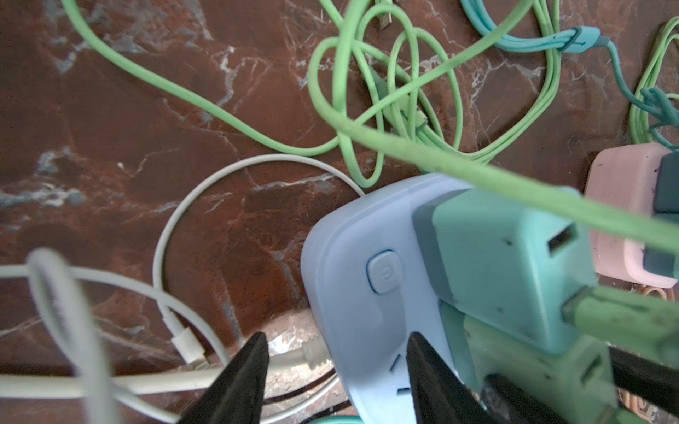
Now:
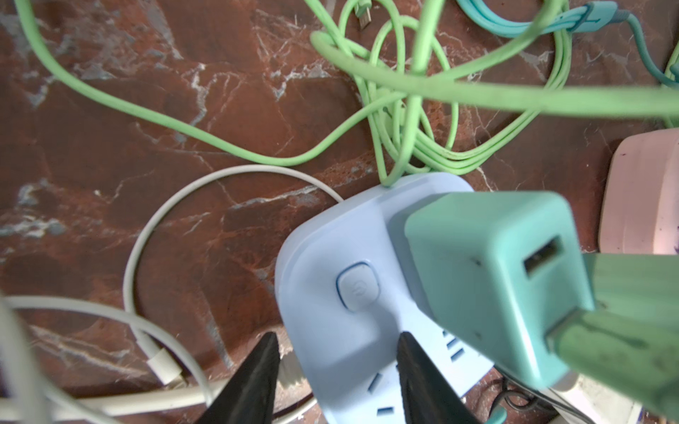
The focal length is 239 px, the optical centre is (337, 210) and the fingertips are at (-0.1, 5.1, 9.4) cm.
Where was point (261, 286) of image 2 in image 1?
[277, 268]
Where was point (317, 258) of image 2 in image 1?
[351, 243]
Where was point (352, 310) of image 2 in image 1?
[379, 292]
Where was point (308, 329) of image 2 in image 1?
[338, 308]
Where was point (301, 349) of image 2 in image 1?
[329, 329]
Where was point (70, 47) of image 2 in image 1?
[101, 17]
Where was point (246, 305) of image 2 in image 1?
[262, 286]
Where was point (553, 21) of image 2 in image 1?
[547, 40]
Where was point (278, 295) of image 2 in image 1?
[311, 276]
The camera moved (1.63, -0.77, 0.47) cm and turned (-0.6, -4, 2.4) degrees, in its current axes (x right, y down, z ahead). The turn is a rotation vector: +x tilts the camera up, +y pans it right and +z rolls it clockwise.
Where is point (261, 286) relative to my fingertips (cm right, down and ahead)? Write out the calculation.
Same point in image 1: (277, 268)
Lens distortion: small
Corrected for the turn = (277, 268) rotated by (0.6, 4, -2.4) degrees = (297, 267)
Shift in x = 297 - 261 = 36 px
Pixels from centre = 297 - 337 = -40 px
Depth = (focal length * move right - pixels from centre * move ahead) / shift = (239 * 1.63 - (-40) * 0.47) / 36 = (389.57 - (-18.8)) / 36 = 408.37 / 36 = 11.3 cm
Right of the camera ~ -3.6 cm
Down from the camera ~ 3.4 cm
Offset = (right, down, depth) - fingertips = (-3.6, 3.4, 11.3) - (-0.1, 5.1, 9.4) = (-3.5, -1.7, 1.9) cm
Between the fingers? no
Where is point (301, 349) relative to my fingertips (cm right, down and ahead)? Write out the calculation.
Same point in image 1: (329, 329)
Lens distortion: small
Corrected for the turn = (329, 329) rotated by (0.6, 4, -2.4) degrees = (351, 326)
Shift in x = 351 - 301 = 50 px
Pixels from centre = 351 - 337 = 14 px
Depth = (focal length * move right - pixels from centre * move ahead) / shift = (239 * 1.63 - 14 * 0.47) / 50 = (389.57 - 6.58) / 50 = 382.99 / 50 = 7.7 cm
Right of the camera ~ -1.2 cm
Down from the camera ~ 4.2 cm
Offset = (right, down, depth) - fingertips = (-1.2, 4.2, 7.7) - (-0.1, 5.1, 9.4) = (-1.1, -0.9, -1.7) cm
Between the fingers? maybe
